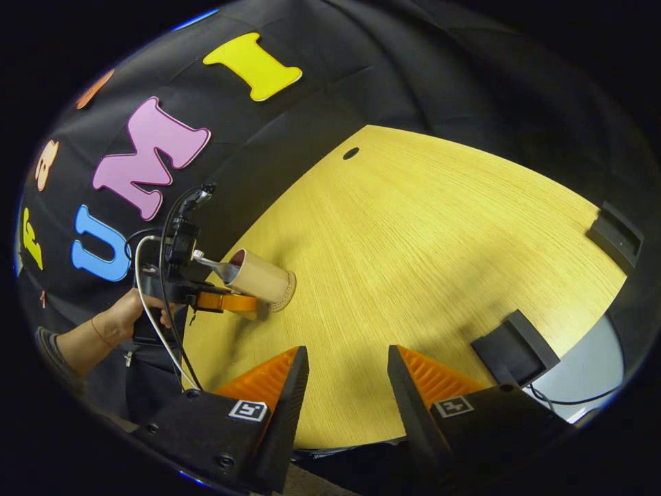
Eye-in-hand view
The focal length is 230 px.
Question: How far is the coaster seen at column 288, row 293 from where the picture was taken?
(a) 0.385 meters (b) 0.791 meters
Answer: (a)

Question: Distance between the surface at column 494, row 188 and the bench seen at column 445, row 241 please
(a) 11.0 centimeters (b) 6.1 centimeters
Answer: (a)

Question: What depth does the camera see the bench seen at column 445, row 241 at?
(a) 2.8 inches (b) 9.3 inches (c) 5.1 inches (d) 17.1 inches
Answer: (b)

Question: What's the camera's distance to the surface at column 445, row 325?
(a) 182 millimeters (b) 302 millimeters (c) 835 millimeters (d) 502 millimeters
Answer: (a)

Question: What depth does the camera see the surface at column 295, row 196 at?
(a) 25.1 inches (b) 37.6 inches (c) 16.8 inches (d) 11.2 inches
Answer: (a)

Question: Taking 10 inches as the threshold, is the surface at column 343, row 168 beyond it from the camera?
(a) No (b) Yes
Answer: (b)

